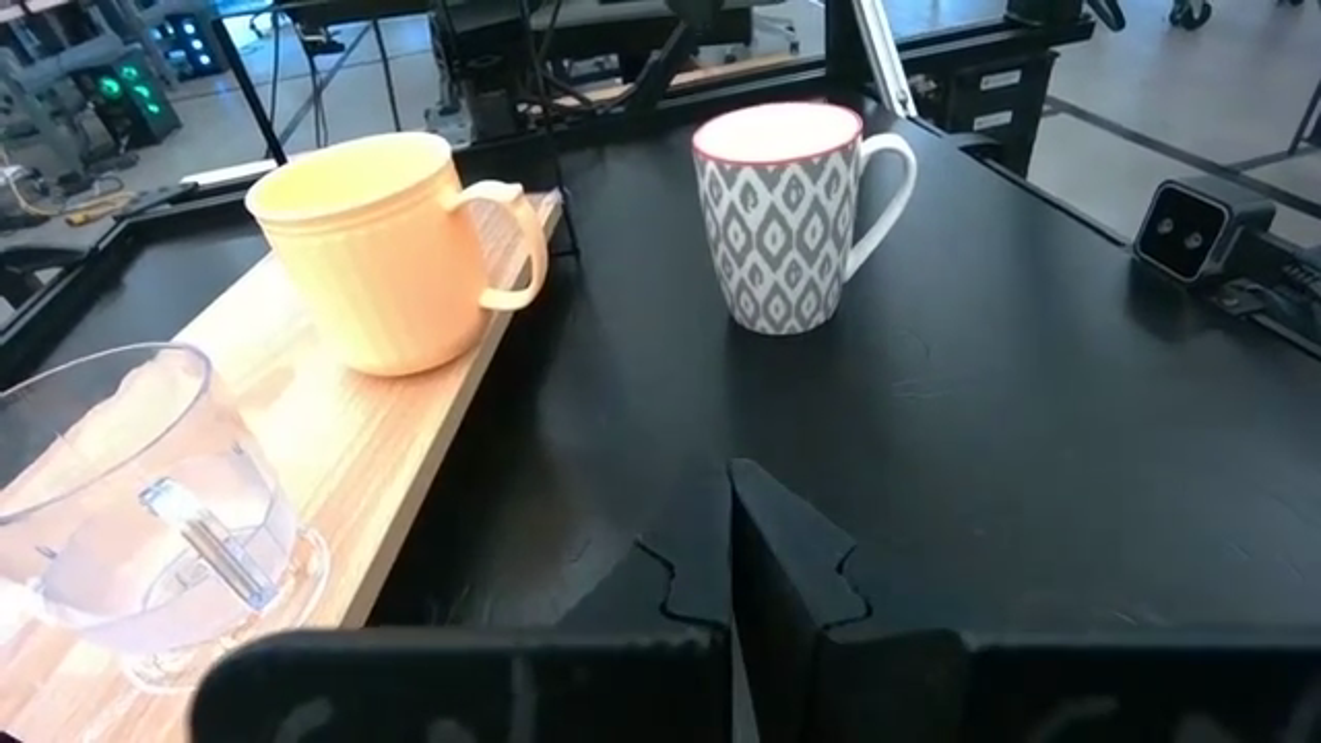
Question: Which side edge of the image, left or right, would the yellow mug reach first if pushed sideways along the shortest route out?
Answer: left

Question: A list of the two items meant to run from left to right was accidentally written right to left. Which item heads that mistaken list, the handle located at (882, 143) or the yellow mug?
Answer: the handle

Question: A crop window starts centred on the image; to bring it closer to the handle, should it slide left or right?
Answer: right

